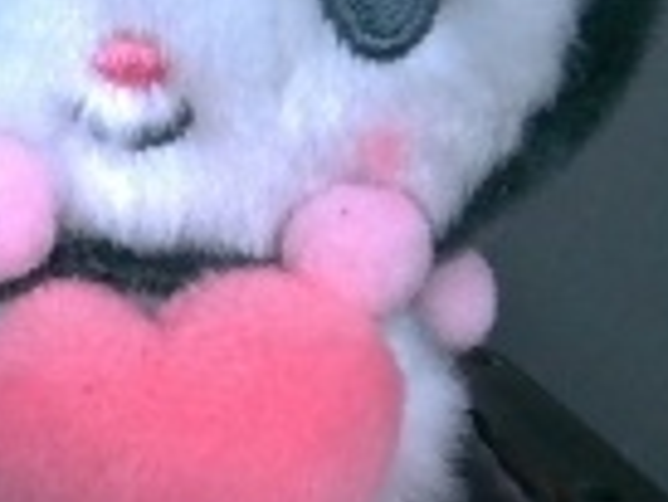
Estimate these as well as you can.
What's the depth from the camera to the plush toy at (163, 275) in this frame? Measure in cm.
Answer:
7.0
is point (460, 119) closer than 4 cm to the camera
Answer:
no
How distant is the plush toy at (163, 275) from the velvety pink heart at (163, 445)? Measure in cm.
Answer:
1.2
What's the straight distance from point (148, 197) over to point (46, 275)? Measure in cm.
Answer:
0.8
